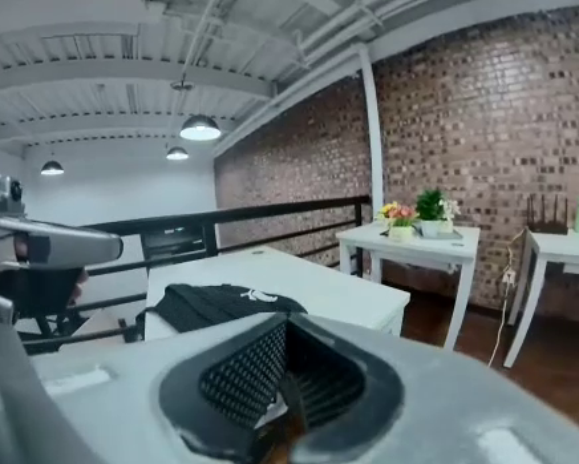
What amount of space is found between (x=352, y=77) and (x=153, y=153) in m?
5.113

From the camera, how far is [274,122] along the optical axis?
3.105 m

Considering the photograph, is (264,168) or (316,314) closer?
(316,314)

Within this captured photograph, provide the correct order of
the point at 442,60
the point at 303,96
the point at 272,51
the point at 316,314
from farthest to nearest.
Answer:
the point at 303,96 > the point at 272,51 > the point at 442,60 > the point at 316,314

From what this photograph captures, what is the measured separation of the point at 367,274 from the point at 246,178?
3.217 meters

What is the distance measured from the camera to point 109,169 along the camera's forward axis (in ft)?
12.702

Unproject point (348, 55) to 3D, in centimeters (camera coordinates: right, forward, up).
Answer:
(62.8, 159.9, 183.7)

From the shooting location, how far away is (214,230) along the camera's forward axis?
111.3cm

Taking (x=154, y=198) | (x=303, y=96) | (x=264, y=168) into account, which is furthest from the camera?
(x=154, y=198)

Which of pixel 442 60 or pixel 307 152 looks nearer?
pixel 442 60

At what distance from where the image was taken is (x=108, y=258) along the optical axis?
0.136 metres

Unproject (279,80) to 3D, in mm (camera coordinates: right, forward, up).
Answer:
(-167, 2775, 2488)

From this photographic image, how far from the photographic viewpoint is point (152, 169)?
4536 mm

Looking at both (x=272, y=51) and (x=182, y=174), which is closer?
(x=272, y=51)

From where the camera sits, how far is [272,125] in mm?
3138

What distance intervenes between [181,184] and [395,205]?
17.793 ft

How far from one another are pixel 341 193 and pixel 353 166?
1.140 ft

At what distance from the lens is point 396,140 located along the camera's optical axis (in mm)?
1622

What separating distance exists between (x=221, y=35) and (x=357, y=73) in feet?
4.961

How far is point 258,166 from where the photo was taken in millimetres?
3737

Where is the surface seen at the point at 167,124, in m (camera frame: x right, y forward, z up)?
(-2.590, 3.501, 2.227)

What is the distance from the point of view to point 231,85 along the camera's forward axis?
2.427 meters

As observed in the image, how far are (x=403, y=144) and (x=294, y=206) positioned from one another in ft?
3.904
